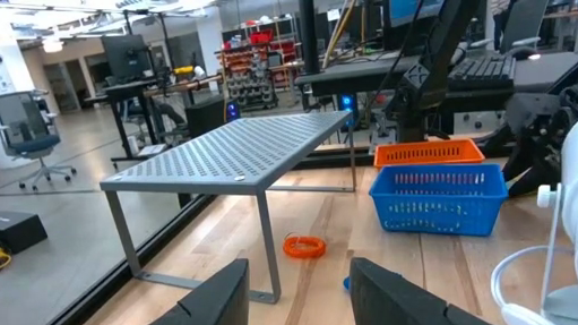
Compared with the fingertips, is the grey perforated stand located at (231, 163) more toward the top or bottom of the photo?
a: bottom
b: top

b

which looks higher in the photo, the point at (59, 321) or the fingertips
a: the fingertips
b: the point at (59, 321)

a

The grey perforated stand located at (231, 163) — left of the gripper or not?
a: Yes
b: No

a

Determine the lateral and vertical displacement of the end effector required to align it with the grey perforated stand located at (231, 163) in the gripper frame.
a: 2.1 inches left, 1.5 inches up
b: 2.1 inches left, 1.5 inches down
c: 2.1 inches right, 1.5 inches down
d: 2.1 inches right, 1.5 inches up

b

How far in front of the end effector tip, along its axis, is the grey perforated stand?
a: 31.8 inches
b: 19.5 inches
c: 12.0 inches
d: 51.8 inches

c

